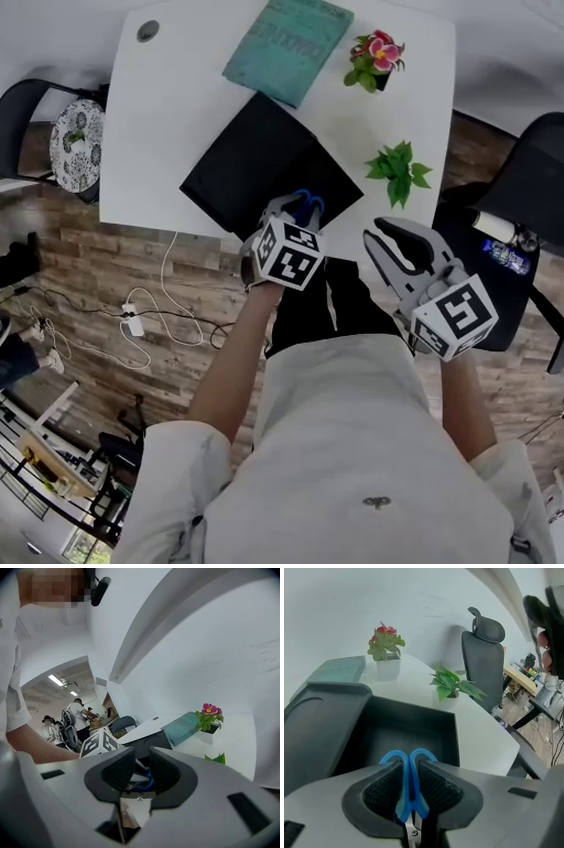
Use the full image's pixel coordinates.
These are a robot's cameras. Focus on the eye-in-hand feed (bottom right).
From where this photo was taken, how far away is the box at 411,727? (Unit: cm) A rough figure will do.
18 cm
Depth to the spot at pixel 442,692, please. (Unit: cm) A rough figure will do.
18 cm
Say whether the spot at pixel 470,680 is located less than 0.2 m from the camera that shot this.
nope
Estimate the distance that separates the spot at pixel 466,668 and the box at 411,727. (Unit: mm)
413 mm
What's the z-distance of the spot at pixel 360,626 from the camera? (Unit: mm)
304 mm
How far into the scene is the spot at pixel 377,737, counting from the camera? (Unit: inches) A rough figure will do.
6 in
